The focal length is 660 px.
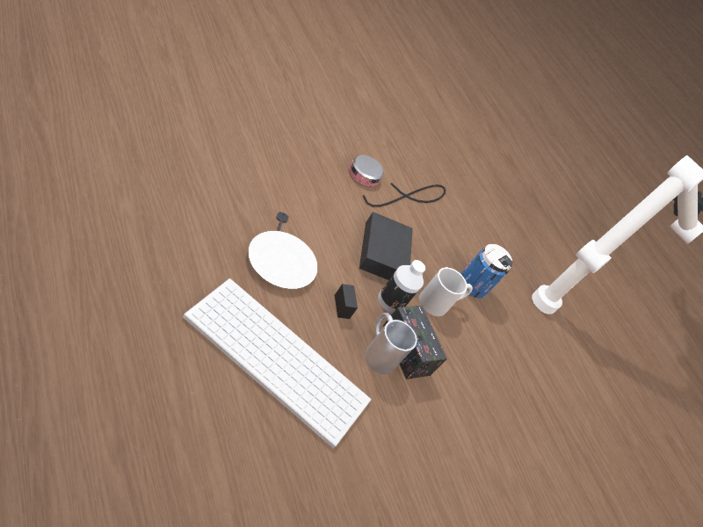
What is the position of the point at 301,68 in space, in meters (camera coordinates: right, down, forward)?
(-0.141, -0.551, 1.862)

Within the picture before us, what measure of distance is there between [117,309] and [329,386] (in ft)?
1.312

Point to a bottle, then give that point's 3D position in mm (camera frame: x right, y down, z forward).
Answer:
(402, 286), at (104, 48, 1358)

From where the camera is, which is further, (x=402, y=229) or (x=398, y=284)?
(x=402, y=229)

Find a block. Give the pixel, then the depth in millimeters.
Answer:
(345, 301), 1323 millimeters

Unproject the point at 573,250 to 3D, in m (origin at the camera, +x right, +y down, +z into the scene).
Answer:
(0.629, -0.036, 1.863)

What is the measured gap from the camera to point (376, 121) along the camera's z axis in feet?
6.083

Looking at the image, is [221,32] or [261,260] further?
[221,32]

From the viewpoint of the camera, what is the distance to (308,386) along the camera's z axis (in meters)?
1.196

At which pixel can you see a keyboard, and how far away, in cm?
(279,361), 119.9 cm

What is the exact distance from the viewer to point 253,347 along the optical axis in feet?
3.919

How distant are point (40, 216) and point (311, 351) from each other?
1.817 feet

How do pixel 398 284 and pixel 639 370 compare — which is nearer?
pixel 398 284

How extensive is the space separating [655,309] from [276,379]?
120.4 centimetres

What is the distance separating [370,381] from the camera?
1.278 metres

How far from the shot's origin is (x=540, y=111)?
2330 mm

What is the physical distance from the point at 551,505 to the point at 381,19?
166.2 cm

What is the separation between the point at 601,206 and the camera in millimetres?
2088

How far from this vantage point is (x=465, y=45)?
2.414m

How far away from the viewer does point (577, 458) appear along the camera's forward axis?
1.380 metres
